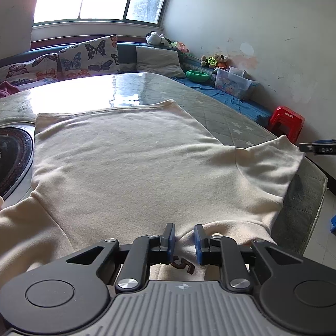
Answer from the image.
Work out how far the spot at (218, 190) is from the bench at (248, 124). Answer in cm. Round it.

31

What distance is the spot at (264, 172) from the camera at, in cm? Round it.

27

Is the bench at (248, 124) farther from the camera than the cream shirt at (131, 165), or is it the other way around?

bench

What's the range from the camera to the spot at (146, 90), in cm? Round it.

50

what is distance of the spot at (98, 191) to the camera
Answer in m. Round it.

0.19

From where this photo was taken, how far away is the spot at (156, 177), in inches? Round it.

9

